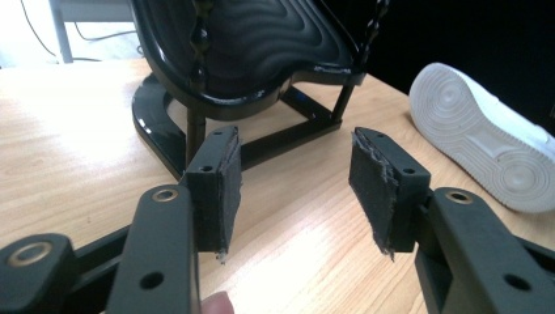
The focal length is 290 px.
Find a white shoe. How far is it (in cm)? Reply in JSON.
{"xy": [501, 147], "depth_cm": 38.1}
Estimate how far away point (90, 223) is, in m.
0.232
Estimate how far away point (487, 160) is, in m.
0.398
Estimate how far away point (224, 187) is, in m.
0.085
